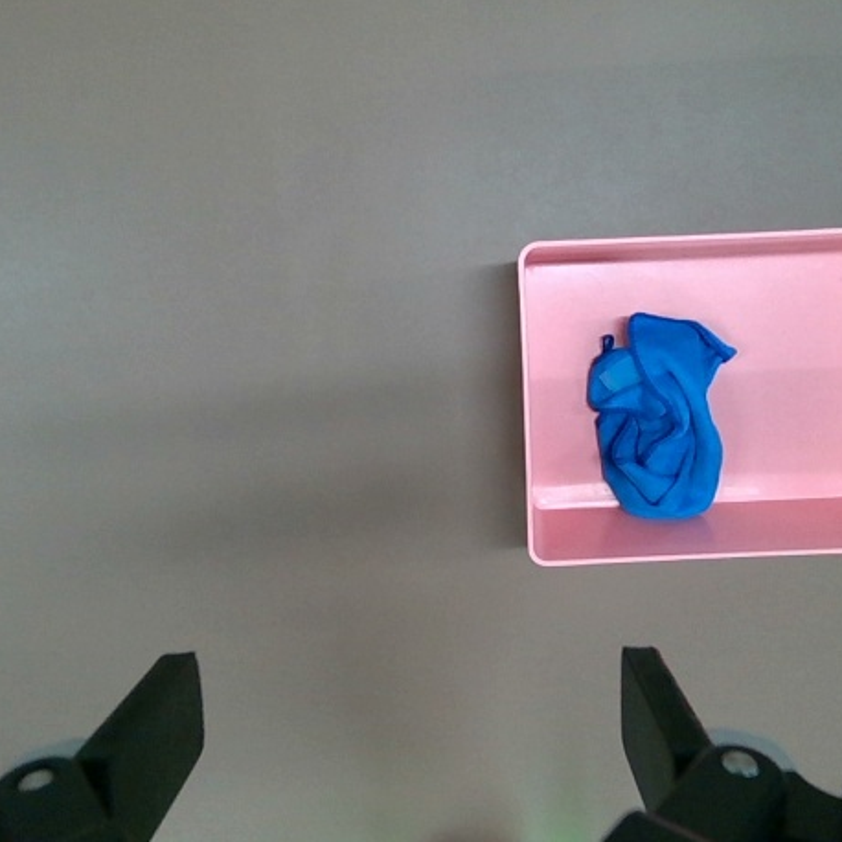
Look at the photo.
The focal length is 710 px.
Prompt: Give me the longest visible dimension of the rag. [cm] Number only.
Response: 16.8

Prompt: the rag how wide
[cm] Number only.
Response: 9.9

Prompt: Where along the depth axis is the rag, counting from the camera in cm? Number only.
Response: 58.9

